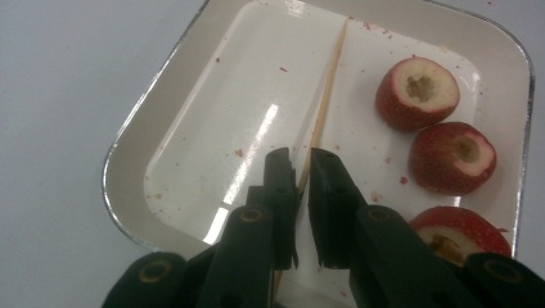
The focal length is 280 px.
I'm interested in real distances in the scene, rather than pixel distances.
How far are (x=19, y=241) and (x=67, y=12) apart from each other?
122 mm

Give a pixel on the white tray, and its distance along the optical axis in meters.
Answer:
[129, 161], 0.113 meters

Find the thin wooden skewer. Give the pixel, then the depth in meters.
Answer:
[328,96], 0.135 meters

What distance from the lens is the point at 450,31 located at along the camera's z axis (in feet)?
0.453

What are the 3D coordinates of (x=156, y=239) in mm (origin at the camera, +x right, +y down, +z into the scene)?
(-43, 31, 102)

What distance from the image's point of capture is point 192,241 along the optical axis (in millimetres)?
110

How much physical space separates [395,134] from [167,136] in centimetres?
10.4

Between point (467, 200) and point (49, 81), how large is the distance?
8.05 inches

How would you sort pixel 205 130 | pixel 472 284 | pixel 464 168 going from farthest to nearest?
pixel 205 130
pixel 464 168
pixel 472 284

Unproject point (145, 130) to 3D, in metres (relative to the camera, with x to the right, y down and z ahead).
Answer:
(-0.053, -0.010, 0.117)

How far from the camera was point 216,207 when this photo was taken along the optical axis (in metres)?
0.116

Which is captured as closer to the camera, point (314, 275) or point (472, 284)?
point (472, 284)

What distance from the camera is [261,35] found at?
147mm

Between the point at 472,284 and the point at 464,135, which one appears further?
the point at 464,135

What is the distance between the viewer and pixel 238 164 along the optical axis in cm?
12.3

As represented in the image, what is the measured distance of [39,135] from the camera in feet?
0.421

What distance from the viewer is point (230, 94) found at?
0.134m

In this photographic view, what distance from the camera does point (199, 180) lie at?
0.393 ft

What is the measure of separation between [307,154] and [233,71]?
0.056m
